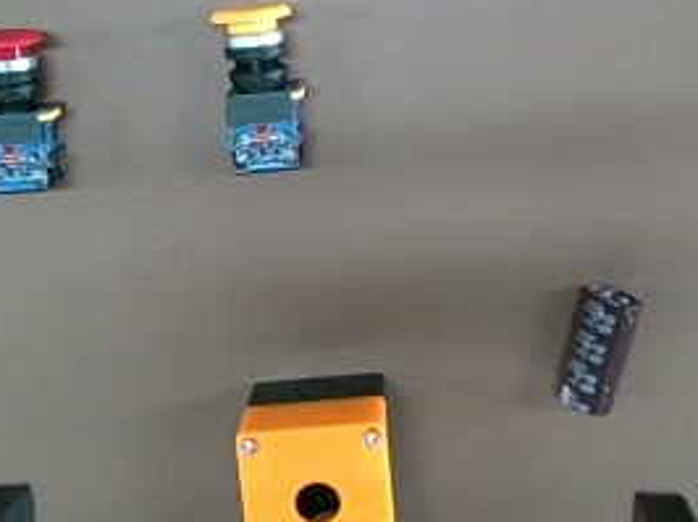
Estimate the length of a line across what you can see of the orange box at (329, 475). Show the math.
Actual size ≈ 7.3 cm
Endpoints: (239, 483), (390, 471)
Size in the image = sqrt((390 - 239)^2 + (483 - 471)^2) = 151 px
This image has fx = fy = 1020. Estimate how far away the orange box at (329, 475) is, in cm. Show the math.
Depth = focal length * actual size / size in the image = 1020 * 7.3 / 151 = 49.3 cm
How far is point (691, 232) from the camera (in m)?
0.531
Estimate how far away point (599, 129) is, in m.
0.519
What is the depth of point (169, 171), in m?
0.517
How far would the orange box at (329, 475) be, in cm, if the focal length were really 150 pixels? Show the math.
Depth = focal length * actual size / size in the image = 150 * 7.3 / 151 = 7.3 cm
